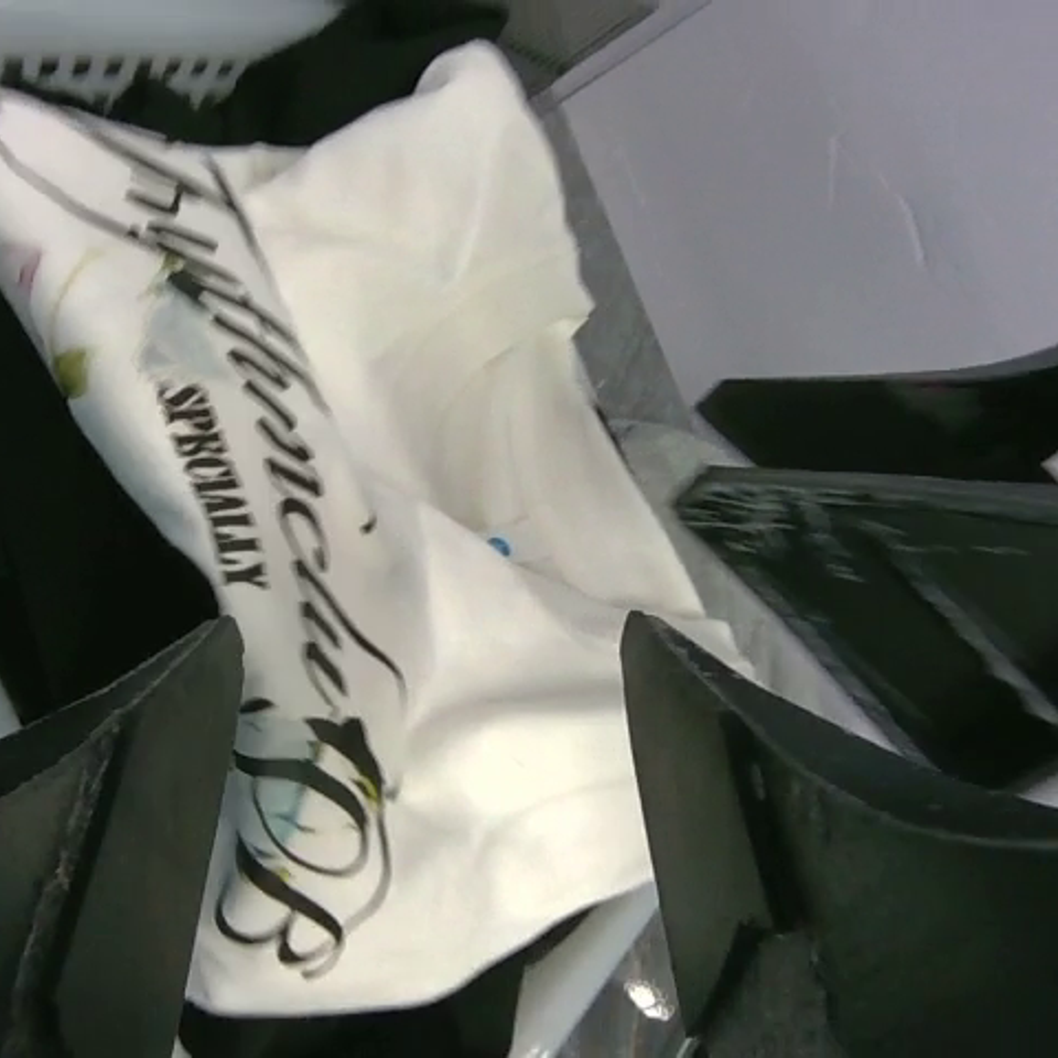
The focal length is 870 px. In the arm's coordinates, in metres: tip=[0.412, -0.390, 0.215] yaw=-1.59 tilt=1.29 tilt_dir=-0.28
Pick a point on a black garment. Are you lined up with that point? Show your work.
Black garment: pixel (329, 78)
Spot straight below the gripper: (317, 665)
Offset right in the picture ≈ 0.017 m
Offset up in the picture ≈ 0.187 m
Picture right, in the arm's axes = (cos(yaw), sin(yaw)) = (cos(-1.59), sin(-1.59)) = (-0.019, -1.000)
Picture up, in the arm's axes = (-sin(yaw), cos(yaw)) = (1.000, -0.019)
Move = offset right × picture right + offset up × picture up = 0.017 × (-0.019, -1.000) + 0.187 × (1.000, -0.019) = (0.187, -0.021) m
Goal = tip + move = (0.412, -0.390) + (0.187, -0.021) = (0.599, -0.411) m
Length of the move = √(0.187² + (-0.021)²) = 0.188 m
Lined up (within 0.02 m)? 0.188 ≥ 0.02, so no
